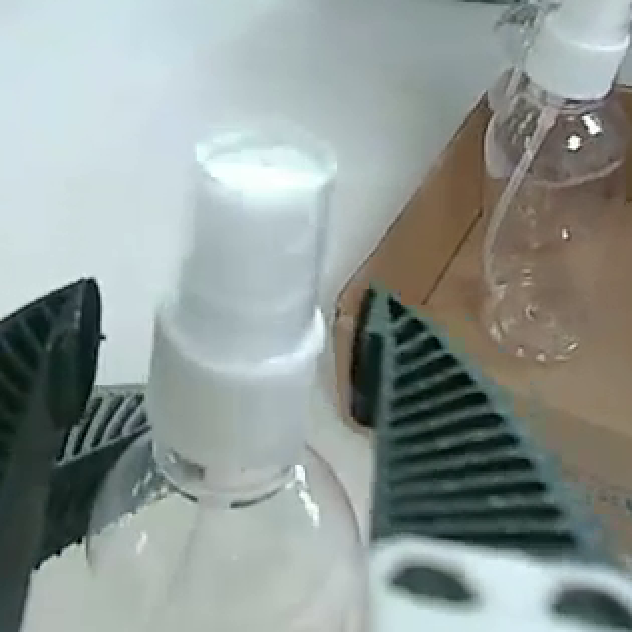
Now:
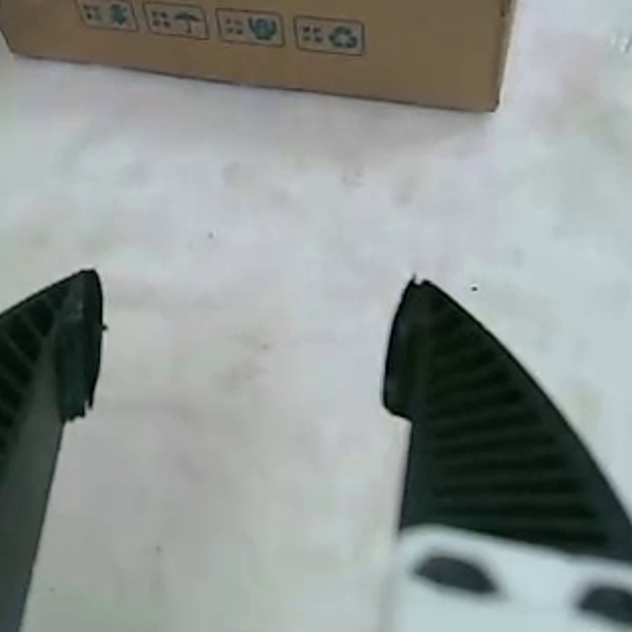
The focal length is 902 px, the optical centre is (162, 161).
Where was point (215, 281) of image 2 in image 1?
out of view
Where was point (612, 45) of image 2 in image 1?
out of view
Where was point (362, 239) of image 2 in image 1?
out of view
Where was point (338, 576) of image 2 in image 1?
out of view
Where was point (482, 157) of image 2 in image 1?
out of view
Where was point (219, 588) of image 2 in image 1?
out of view
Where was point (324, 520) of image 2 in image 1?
out of view
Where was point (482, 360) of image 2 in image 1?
on the gripper
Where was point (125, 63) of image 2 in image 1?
hidden
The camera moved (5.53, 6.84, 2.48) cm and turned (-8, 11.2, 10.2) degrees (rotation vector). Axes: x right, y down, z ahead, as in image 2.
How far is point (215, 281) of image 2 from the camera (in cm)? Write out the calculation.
Match in image 1: out of view, so can't triangulate
Depth ≈ 24.5 cm
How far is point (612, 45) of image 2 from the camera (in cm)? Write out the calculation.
Match in image 1: out of view, so can't triangulate
Depth ≈ 27.4 cm
